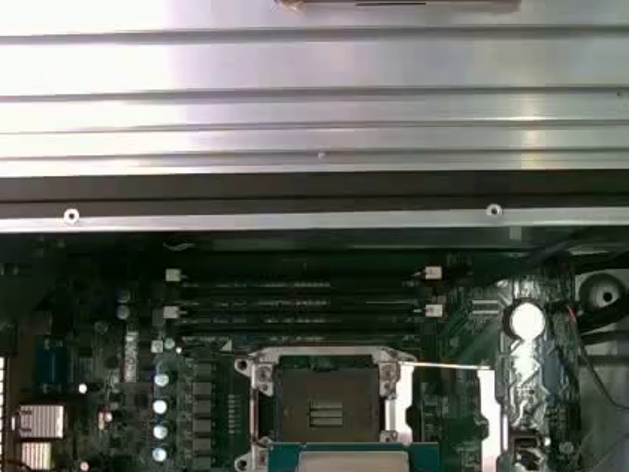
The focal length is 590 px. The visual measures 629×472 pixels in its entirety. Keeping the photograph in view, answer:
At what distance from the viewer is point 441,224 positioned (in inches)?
7.49

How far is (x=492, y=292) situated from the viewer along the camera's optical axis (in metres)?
0.335

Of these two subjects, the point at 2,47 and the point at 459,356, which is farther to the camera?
the point at 2,47

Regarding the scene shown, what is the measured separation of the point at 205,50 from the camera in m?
0.385

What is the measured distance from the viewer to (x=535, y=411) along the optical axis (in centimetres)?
32.4

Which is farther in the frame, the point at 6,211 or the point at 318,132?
the point at 318,132

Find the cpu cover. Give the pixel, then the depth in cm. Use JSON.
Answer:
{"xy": [490, 427], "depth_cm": 32.2}

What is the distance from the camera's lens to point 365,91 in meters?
0.377

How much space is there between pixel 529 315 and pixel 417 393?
77 mm

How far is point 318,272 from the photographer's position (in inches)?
13.30

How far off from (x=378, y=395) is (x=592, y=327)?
134 mm

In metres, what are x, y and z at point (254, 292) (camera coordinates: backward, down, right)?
(-0.338, 0.032, -0.034)

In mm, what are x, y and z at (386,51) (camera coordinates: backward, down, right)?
(-380, -117, 46)

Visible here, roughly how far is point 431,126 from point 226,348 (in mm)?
185

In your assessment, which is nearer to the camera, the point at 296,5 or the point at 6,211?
the point at 6,211

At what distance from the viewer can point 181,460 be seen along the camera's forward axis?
1.070ft

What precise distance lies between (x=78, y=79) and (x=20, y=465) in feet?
0.767

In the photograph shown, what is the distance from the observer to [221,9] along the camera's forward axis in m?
0.387
